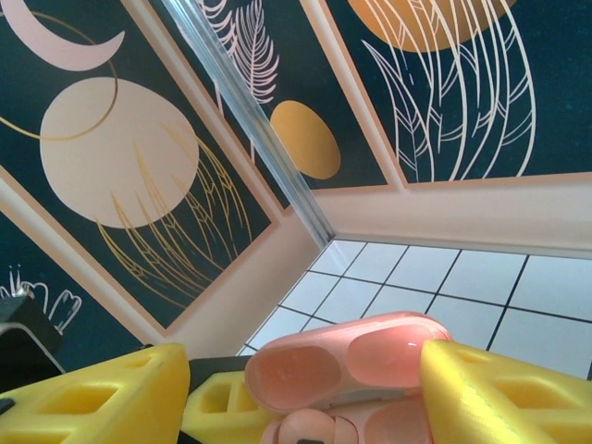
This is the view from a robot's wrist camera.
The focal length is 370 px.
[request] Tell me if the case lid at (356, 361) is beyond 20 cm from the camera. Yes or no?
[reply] No.
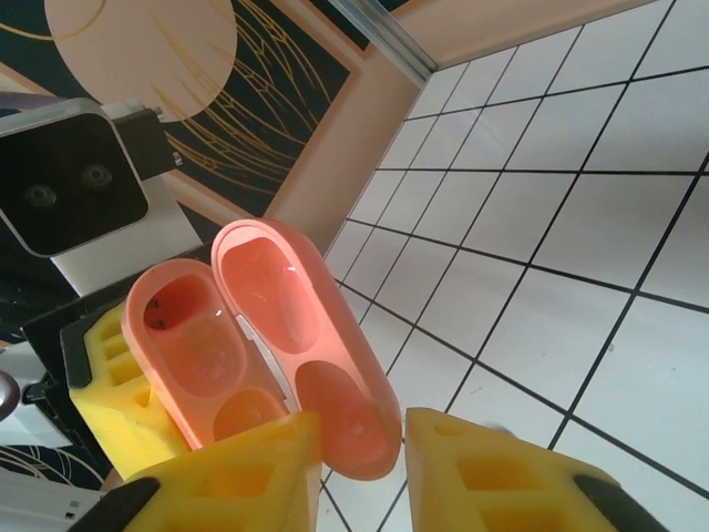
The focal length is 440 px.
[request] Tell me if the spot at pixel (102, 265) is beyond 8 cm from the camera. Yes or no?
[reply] Yes.
